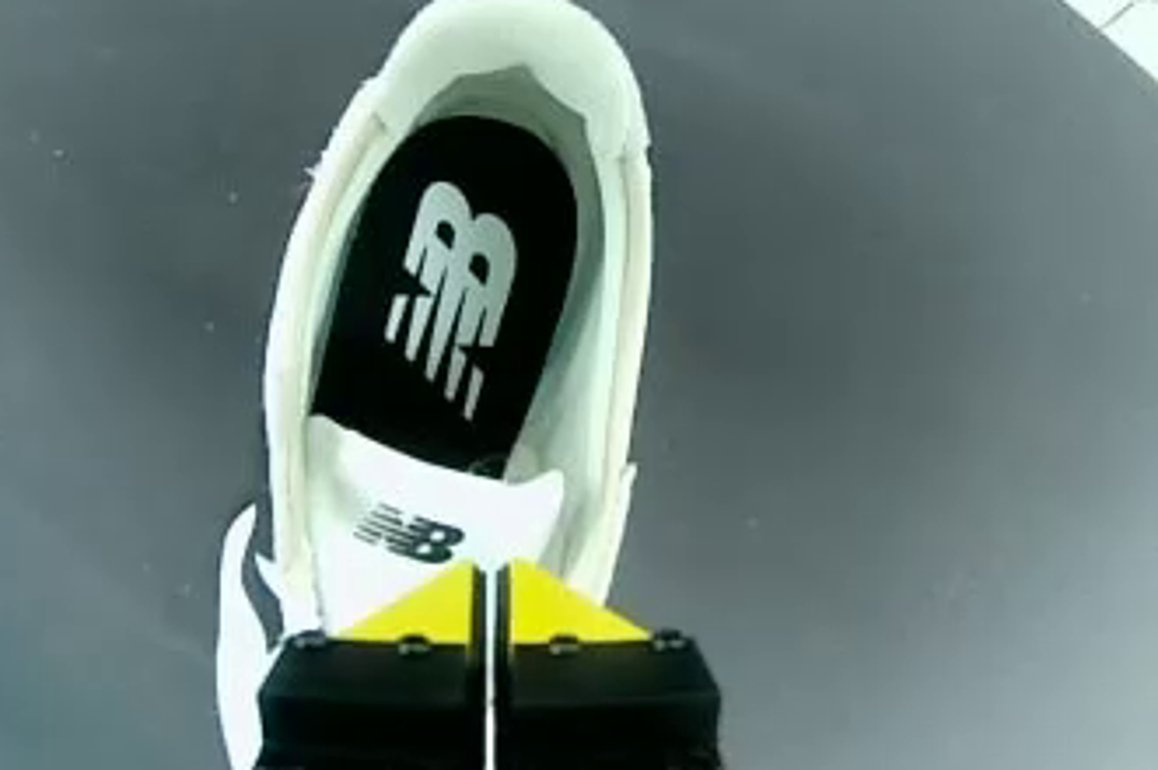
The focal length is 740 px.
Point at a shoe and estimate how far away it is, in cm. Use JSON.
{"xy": [453, 355], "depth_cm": 19.5}
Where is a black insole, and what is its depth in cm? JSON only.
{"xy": [460, 246], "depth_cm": 19.1}
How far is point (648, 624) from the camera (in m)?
0.243
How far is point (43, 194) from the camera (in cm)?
23.3
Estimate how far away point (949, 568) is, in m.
0.244
